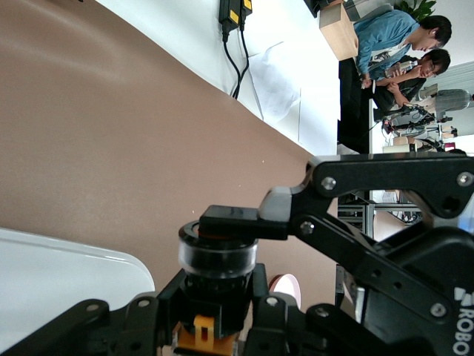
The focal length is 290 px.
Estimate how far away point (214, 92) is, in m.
0.642
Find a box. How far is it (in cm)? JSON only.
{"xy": [336, 27], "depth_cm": 121.1}
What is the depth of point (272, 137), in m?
0.831
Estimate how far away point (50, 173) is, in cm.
37.8
